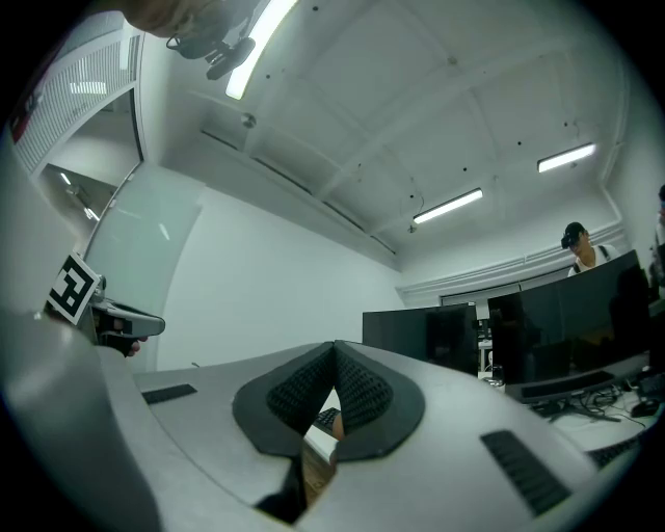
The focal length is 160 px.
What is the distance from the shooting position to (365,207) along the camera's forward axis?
3193mm

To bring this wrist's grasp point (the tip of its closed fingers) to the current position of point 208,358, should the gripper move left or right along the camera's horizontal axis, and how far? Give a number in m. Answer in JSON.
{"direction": "left", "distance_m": 1.220}

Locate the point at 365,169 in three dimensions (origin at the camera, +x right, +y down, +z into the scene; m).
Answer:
(0.516, -1.597, 2.384)

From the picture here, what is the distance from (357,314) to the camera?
101.05 inches

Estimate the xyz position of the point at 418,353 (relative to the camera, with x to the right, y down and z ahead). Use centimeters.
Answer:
(36.1, 38.6, 57.6)

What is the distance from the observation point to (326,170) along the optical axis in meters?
2.499

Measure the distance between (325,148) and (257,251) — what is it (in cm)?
185.4

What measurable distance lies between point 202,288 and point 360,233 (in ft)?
10.101

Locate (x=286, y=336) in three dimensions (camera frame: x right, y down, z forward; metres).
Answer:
(-0.574, 0.852, 1.722)

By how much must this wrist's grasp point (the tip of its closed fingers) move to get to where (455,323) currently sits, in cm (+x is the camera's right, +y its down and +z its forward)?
(46.5, 17.1, 37.9)

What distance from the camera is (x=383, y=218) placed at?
11.090 feet

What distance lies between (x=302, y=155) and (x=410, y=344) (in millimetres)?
2860

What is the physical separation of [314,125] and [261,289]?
2.317 meters

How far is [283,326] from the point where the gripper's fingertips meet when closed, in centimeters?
186.8

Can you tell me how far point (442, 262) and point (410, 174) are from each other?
2087 millimetres

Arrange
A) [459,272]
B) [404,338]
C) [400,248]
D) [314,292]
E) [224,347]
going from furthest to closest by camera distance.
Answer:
1. [400,248]
2. [459,272]
3. [314,292]
4. [224,347]
5. [404,338]

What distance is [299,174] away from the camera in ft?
8.604

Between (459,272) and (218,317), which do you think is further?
(459,272)

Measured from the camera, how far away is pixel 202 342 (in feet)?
3.788

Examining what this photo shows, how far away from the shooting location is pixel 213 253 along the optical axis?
1.461 meters

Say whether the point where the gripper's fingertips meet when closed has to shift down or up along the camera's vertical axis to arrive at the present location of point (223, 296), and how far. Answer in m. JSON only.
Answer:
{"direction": "down", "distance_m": 0.284}

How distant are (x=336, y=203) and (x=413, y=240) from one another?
2.264 metres

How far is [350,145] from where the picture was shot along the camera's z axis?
2.015 metres

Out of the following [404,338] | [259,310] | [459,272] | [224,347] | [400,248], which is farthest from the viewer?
[400,248]

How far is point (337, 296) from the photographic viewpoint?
239.0 cm

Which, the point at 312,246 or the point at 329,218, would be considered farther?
the point at 329,218

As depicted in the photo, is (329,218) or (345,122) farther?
(329,218)
